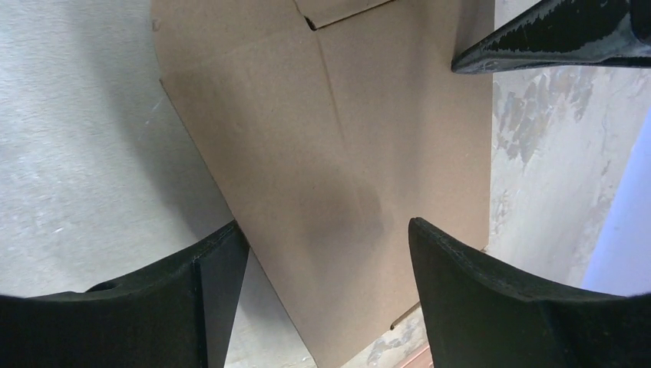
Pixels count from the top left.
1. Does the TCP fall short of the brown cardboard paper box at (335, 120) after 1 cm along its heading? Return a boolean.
True
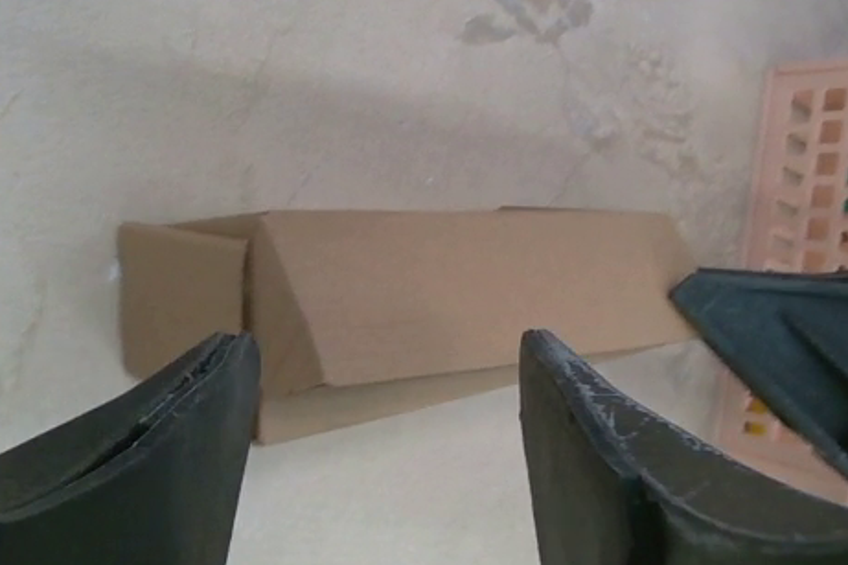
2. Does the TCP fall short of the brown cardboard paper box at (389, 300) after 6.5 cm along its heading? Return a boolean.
False
